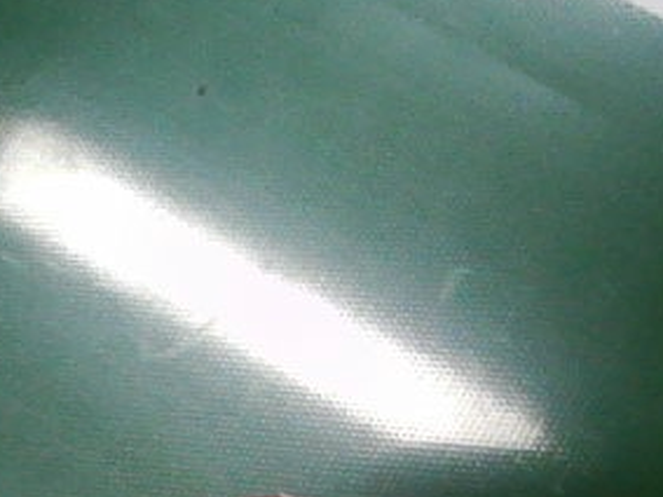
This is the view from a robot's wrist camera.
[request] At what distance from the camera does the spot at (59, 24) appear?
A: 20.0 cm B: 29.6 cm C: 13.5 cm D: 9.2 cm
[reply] A: 20.0 cm
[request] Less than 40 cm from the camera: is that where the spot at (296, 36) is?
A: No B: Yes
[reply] B: Yes
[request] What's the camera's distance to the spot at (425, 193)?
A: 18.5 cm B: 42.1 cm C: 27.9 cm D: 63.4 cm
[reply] A: 18.5 cm
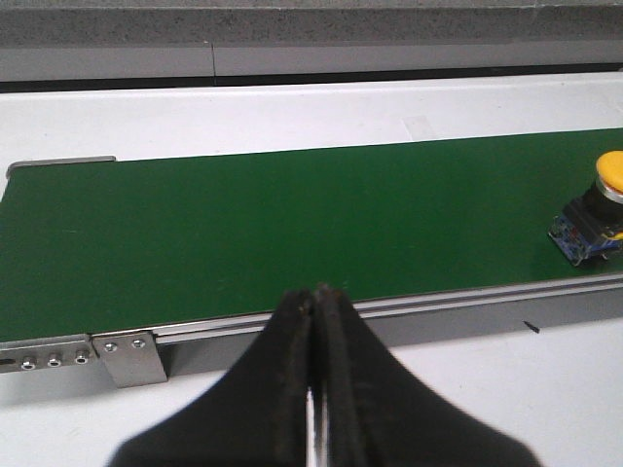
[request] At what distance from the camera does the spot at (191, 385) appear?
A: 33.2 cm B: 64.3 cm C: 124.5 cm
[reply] A: 33.2 cm
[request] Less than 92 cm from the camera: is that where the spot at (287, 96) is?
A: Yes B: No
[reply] A: Yes
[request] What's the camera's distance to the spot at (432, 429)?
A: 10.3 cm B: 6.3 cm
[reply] B: 6.3 cm
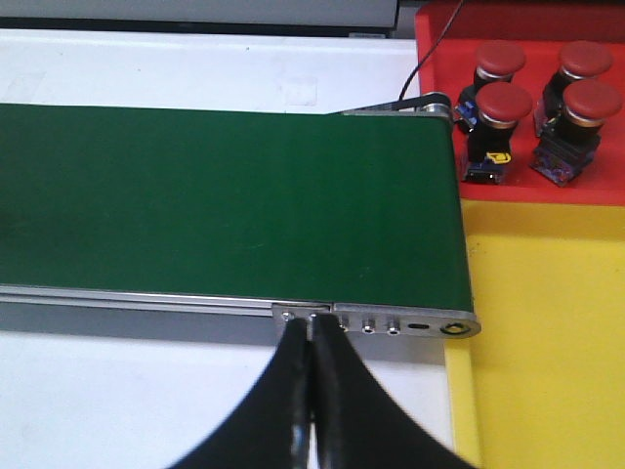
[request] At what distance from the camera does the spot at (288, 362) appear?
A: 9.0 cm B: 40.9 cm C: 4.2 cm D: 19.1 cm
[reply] A: 9.0 cm
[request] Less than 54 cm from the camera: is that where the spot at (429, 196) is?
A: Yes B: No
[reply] A: Yes
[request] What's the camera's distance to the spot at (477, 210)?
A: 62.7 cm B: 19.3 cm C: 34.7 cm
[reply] C: 34.7 cm
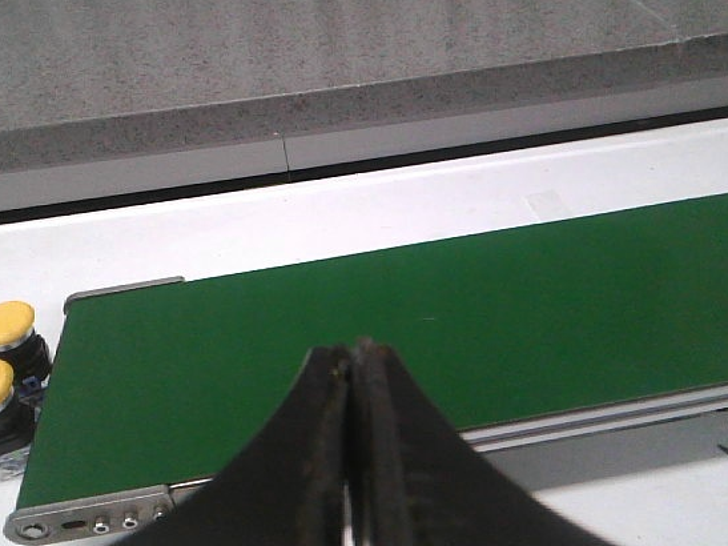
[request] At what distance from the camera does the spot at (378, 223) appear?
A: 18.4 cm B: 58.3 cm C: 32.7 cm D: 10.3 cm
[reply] B: 58.3 cm
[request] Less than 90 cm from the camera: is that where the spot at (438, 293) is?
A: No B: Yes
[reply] B: Yes
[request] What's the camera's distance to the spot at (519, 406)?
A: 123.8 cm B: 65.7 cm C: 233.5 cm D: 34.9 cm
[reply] D: 34.9 cm
